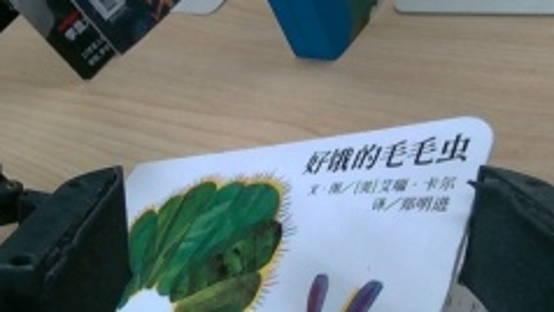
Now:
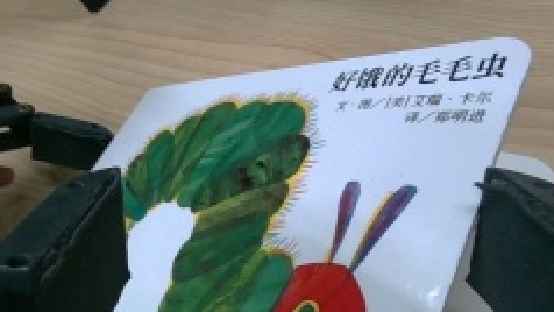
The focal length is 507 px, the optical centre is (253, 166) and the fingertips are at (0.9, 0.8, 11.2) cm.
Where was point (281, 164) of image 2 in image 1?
[255, 252]
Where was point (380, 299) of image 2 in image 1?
out of view
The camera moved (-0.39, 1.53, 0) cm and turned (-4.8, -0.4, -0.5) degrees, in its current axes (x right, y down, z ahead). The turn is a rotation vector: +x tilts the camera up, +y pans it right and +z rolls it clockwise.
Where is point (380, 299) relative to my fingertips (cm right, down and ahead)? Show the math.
In image 1: out of view, so can't triangulate
Depth ≈ 9.1 cm
Right of the camera = (x - centre x) * depth / focal length = (380 - 253) * 9.1 / 507 = 2.3 cm
Down from the camera = (y - centre y) * depth / focal length = (299 - 166) * 9.1 / 507 = 2.4 cm
From the fingertips = (right, down, depth) - fingertips = (2.3, 2.4, 9.1) - (0.9, 0.8, 11.2) = (1.4, 1.6, -2.1) cm
Is that point where the fingertips would close? maybe
